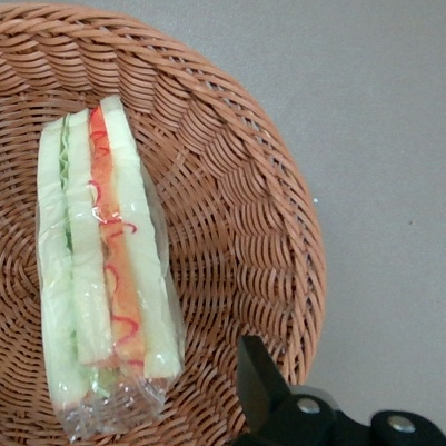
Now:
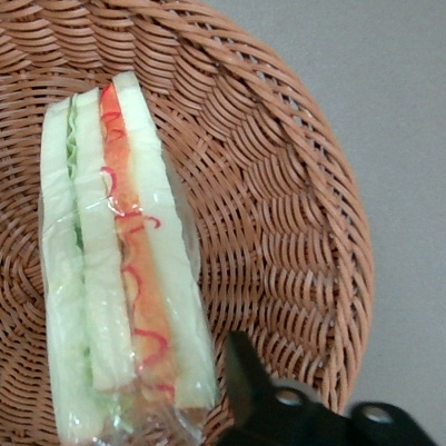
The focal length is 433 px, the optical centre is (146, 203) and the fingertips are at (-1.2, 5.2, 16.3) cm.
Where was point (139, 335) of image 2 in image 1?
[116, 320]
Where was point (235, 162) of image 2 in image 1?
[209, 173]
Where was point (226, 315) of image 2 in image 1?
[203, 308]
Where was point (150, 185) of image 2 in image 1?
[129, 196]
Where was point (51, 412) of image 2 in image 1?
[47, 391]
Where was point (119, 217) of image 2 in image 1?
[102, 224]
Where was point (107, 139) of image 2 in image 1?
[94, 156]
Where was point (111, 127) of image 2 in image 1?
[98, 145]
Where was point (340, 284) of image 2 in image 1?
[297, 280]
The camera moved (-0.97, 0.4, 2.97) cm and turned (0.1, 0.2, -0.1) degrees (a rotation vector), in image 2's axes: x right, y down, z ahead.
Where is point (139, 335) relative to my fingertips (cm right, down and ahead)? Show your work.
Match in image 1: (116, 320)
Lens distortion: small
Corrected for the turn = (116, 320) rotated by (-0.1, -0.2, 0.1) degrees = (114, 321)
Parallax in x = 114 - 139 = -25 px
Pixels from centre = 114 - 146 = -32 px
Depth = (focal length * move right - pixels from centre * move ahead) / parallax = (433 * (-0.97) - (-32) * 2.97) / (-25) = (-420.01 - (-95.04)) / (-25) = -324.97 / (-25) = 13.0 cm
Right of the camera = (x - centre x) * depth / focal length = (139 - 146) * 13.0 / 433 = -0.2 cm
Down from the camera = (y - centre y) * depth / focal length = (335 - 203) * 13.0 / 433 = 4.0 cm
From the fingertips = (right, down, depth) - fingertips = (-0.2, 4.0, 13.0) - (-1.2, 5.2, 16.3) = (1.0, -1.2, -3.3) cm
If I closed now, would that point be between the fingertips? maybe
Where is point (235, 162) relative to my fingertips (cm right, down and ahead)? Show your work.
Match in image 1: (209, 173)
Lens distortion: small
Corrected for the turn = (209, 173) rotated by (-0.1, -0.2, 0.1) degrees = (208, 174)
Parallax in x = 208 - 235 = -27 px
Pixels from centre = 208 - 146 = 62 px
Depth = (focal length * move right - pixels from centre * move ahead) / parallax = (433 * (-0.97) - 62 * 2.97) / (-27) = (-420.01 - 184.14) / (-27) = -604.15 / (-27) = 22.4 cm
Right of the camera = (x - centre x) * depth / focal length = (235 - 146) * 22.4 / 433 = 4.6 cm
Down from the camera = (y - centre y) * depth / focal length = (162 - 203) * 22.4 / 433 = -2.1 cm
From the fingertips = (right, down, depth) - fingertips = (4.6, -2.1, 22.4) - (-1.2, 5.2, 16.3) = (5.8, -7.3, 6.1) cm
If I closed now, would that point be between the fingertips? no
